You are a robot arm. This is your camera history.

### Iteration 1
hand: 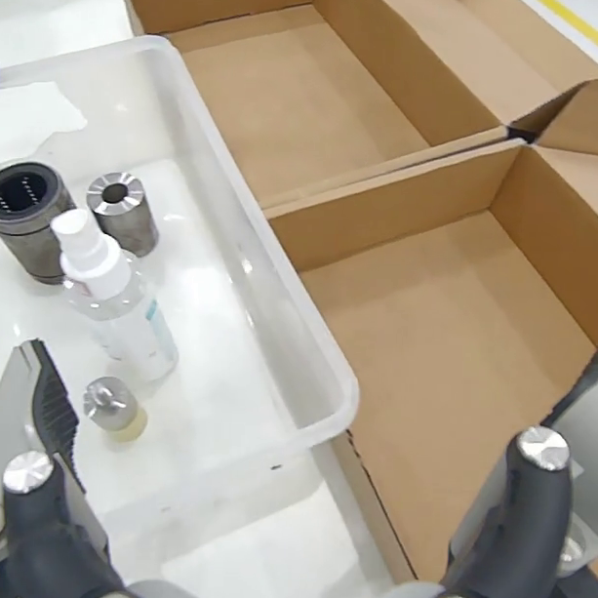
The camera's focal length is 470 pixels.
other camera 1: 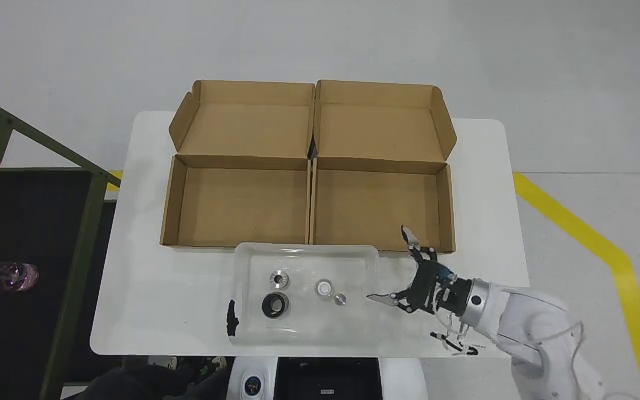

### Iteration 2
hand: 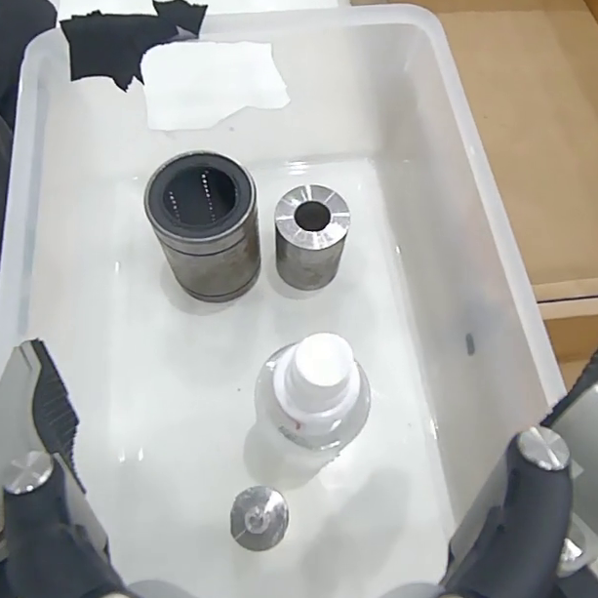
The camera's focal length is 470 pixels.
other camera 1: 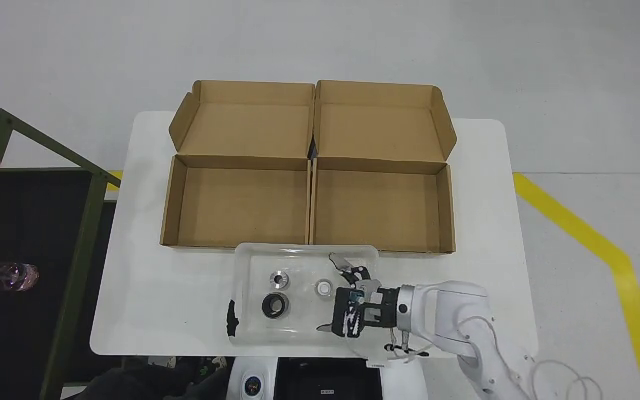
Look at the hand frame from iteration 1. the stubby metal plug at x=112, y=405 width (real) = 2.4 centimetres
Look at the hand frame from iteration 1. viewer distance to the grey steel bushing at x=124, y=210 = 30.8 centimetres
